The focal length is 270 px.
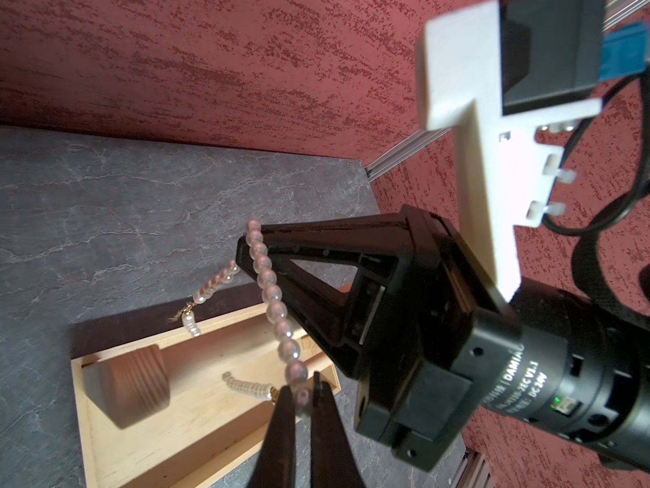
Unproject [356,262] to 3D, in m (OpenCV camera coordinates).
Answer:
(0.012, 0.007, 0.113)

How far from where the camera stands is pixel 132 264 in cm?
30.9

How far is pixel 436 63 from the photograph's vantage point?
0.286 ft

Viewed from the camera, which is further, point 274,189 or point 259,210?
point 274,189

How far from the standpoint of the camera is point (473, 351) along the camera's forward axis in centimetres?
8.2

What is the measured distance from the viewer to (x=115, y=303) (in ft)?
0.941

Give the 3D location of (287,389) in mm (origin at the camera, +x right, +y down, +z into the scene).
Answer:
(-13, 44, 89)

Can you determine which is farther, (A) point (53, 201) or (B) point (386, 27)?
(B) point (386, 27)

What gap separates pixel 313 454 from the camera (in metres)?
0.067

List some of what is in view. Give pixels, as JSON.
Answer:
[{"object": "necklace", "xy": [273, 304]}]

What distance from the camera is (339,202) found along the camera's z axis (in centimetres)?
62.8

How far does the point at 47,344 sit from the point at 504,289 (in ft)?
1.188

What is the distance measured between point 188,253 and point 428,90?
35.1 centimetres

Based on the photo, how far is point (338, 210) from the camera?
0.615m

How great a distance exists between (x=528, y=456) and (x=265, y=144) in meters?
0.842

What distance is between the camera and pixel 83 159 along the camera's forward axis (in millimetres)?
304

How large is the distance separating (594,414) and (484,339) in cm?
7.3

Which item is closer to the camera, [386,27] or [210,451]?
[210,451]
